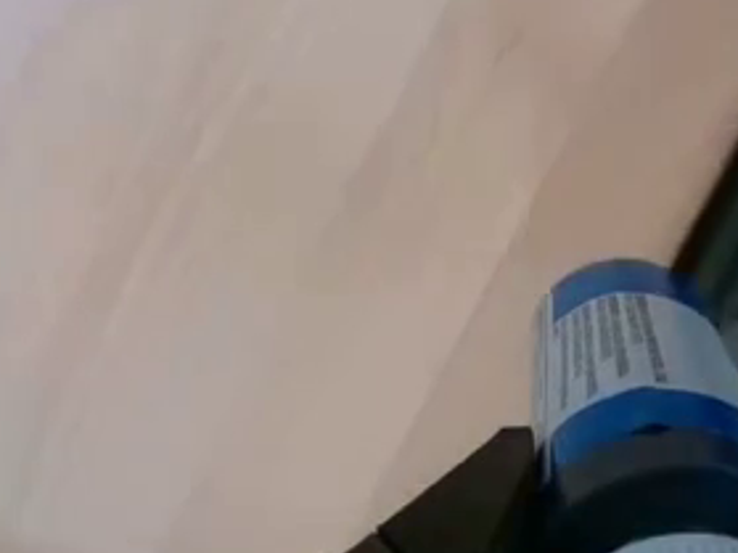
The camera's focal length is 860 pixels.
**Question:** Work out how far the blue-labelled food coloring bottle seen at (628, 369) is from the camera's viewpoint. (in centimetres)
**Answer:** 9.4

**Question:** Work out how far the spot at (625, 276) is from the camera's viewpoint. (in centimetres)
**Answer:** 12.6

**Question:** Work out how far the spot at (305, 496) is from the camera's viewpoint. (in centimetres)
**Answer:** 24.1

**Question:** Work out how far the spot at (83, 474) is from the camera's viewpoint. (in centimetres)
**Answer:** 23.4

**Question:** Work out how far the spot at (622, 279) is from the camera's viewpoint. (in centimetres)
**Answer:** 12.5

